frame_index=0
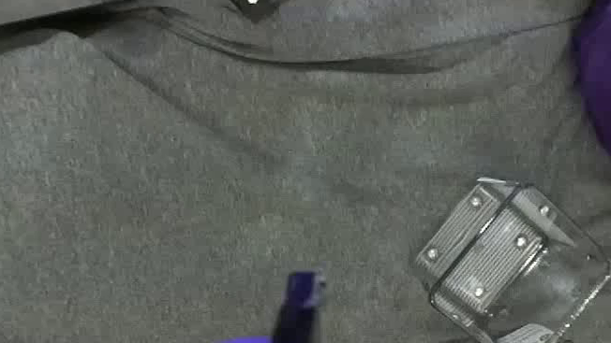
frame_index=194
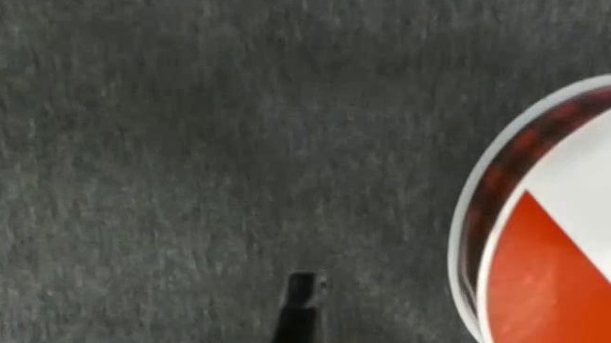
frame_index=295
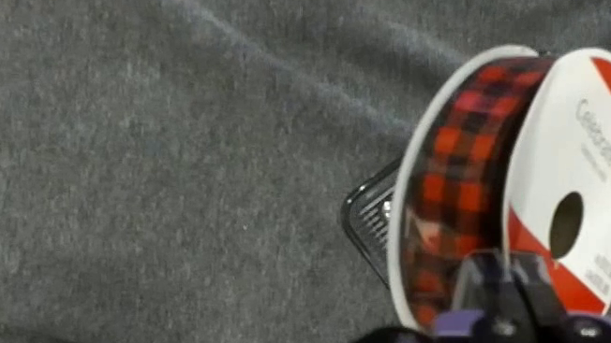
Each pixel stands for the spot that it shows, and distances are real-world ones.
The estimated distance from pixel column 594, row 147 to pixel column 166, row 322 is 20.6 cm.
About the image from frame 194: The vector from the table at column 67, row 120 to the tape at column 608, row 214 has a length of 13.6 cm.
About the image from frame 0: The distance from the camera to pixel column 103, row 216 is 46.0 cm.
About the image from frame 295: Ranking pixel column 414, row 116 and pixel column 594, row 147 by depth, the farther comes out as pixel column 414, row 116.
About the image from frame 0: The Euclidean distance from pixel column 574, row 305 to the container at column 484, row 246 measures 8.5 cm.
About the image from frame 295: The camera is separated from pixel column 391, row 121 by 31.5 cm.
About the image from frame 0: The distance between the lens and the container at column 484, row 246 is 44.3 cm.
